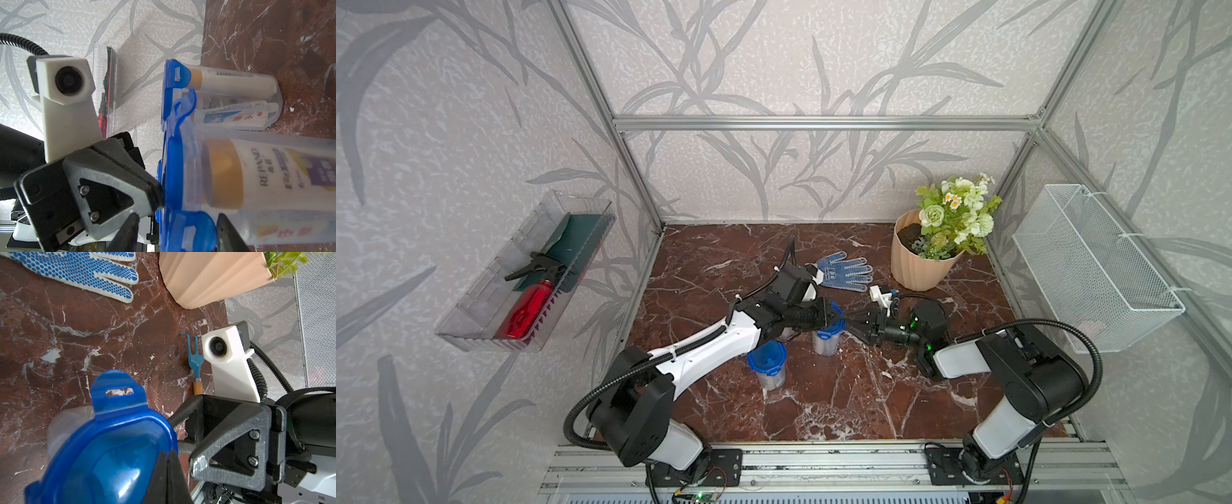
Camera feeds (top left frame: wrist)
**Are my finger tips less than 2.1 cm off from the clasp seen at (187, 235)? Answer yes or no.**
Yes

